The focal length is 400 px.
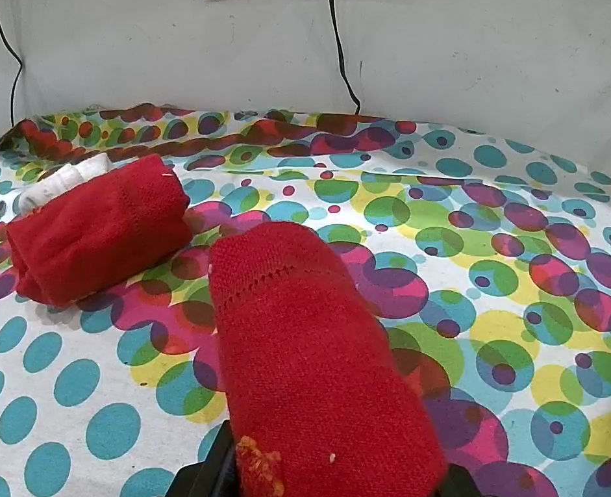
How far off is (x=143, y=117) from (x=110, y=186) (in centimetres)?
20.7

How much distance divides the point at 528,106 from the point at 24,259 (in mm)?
328

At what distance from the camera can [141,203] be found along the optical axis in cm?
17.7

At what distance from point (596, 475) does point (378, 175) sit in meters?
0.197

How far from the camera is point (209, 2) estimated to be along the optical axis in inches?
10.80

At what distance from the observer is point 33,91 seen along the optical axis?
1.187 ft

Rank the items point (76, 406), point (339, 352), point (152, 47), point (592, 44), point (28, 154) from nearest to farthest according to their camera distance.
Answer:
point (339, 352), point (76, 406), point (592, 44), point (152, 47), point (28, 154)

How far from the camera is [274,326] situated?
0.100m

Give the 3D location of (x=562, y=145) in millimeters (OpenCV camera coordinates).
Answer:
(196, -91, 260)

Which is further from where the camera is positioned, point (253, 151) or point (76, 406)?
point (253, 151)

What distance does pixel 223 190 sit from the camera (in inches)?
9.66

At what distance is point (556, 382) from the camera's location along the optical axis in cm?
12.5

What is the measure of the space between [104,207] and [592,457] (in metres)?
0.225

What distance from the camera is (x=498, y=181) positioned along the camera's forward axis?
0.238m

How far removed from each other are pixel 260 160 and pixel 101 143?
0.197 meters

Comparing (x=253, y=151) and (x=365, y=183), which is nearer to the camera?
(x=365, y=183)

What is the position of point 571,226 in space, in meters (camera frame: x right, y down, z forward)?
(0.155, -0.021, 0.198)

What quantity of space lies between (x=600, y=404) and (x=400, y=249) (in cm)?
11.5

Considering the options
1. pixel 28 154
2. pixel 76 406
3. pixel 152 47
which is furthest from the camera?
pixel 28 154

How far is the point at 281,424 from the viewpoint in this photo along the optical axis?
0.267 ft

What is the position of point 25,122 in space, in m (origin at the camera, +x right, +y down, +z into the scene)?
(-0.307, -0.158, 0.352)

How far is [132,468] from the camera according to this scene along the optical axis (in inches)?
4.55

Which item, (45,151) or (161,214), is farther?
(45,151)
